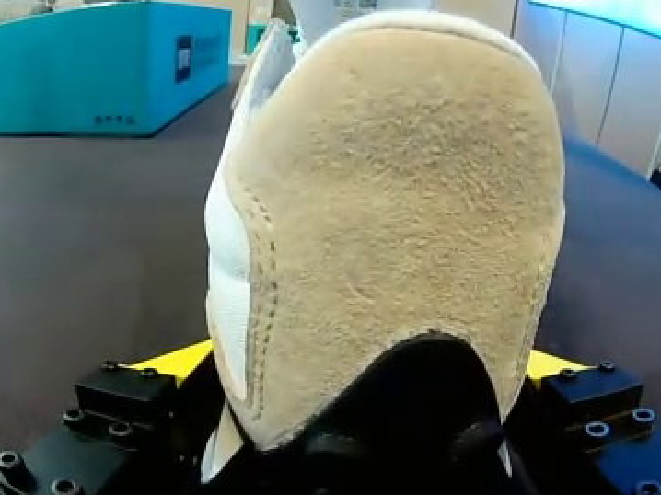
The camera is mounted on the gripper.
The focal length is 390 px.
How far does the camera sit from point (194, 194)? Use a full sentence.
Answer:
The z-distance from the camera to point (194, 194) is 0.263 metres.
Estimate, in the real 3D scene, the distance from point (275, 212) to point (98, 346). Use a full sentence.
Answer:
The estimated distance from point (98, 346) to point (275, 212) is 0.128 metres.
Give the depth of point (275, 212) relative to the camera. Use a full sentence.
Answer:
Point (275, 212) has a depth from the camera of 0.060 metres.
